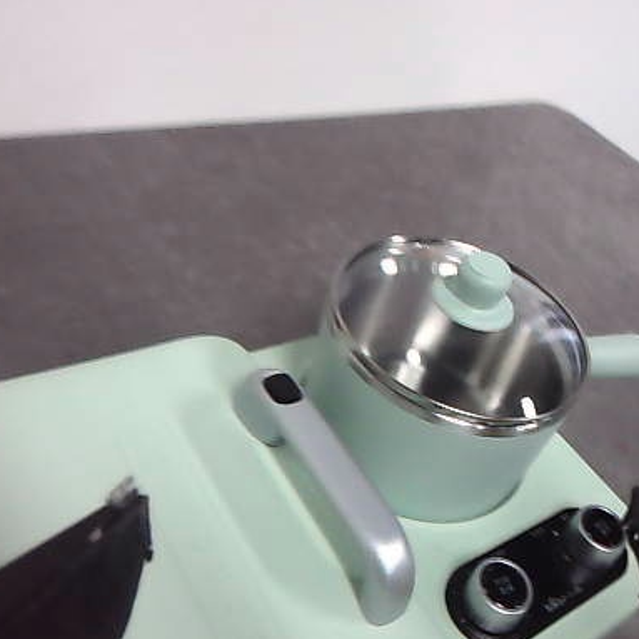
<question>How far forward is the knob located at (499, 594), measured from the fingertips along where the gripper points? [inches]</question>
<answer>Approximately 8.4 inches</answer>
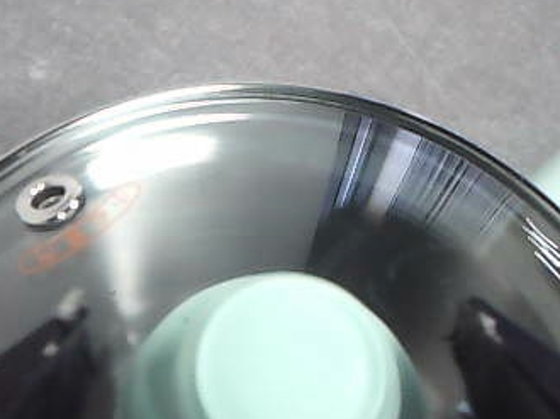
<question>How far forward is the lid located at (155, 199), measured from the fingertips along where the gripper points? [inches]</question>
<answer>Approximately 1.9 inches</answer>
